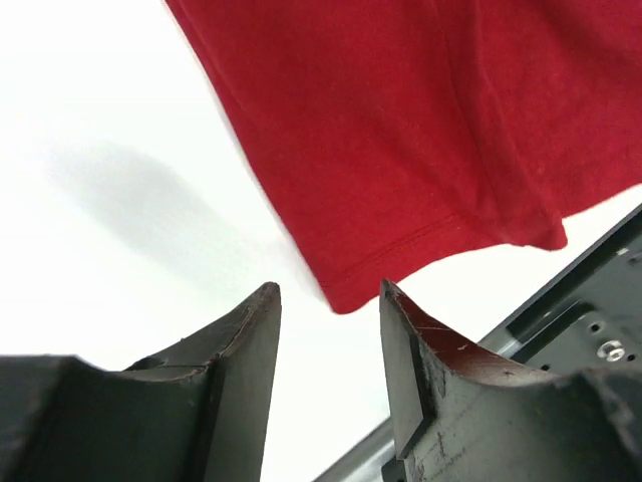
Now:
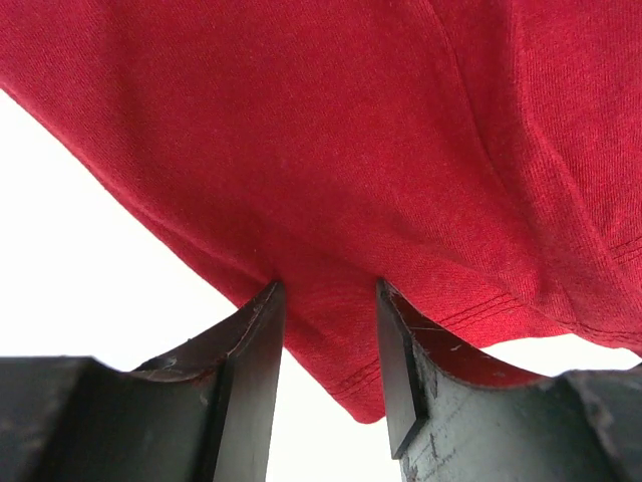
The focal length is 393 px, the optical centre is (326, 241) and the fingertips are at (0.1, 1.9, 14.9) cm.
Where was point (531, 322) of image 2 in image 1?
[471, 238]
